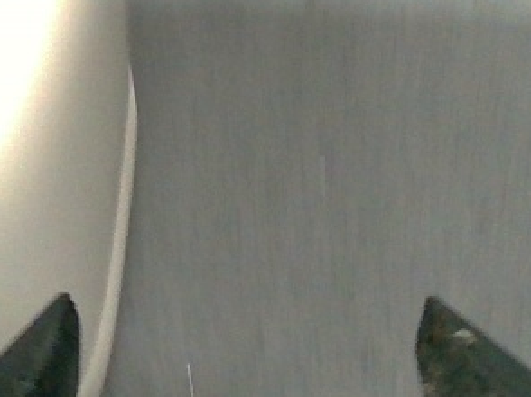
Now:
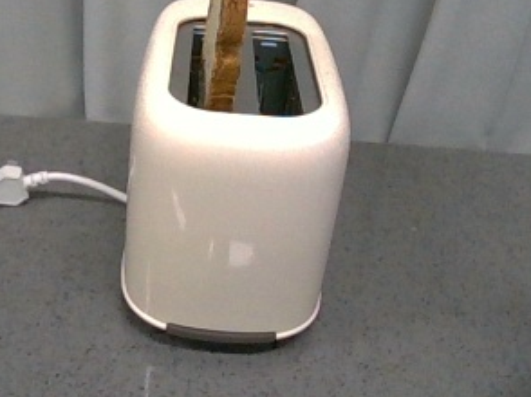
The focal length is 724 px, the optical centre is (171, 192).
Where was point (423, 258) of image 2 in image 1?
[328, 239]
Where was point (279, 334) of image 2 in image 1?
out of view
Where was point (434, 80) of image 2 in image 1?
out of view
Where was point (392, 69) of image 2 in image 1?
out of view
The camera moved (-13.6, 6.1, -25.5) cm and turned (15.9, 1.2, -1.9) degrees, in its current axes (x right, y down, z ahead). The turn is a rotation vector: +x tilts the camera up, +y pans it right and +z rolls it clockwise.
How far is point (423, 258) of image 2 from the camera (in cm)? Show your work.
Same point in image 1: (328, 239)
Lens distortion: small
Corrected for the turn = (328, 239) rotated by (-15.9, -1.2, 1.9) degrees = (316, 455)
Disparity in y = 455 - 258 = 197 px
Pixels from centre = 455 - 192 = 263 px
Depth = (focal length · move down - pixels from centre · move ahead) / disparity = (724 · 6.1 - 263 · (-25.5)) / 197 = (4416.4 - (-6706.5)) / 197 = 11122.9 / 197 = 56.5 cm
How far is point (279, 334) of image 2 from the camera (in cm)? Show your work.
Same point in image 1: out of view, so can't triangulate
Estimated depth ≈ 46.3 cm
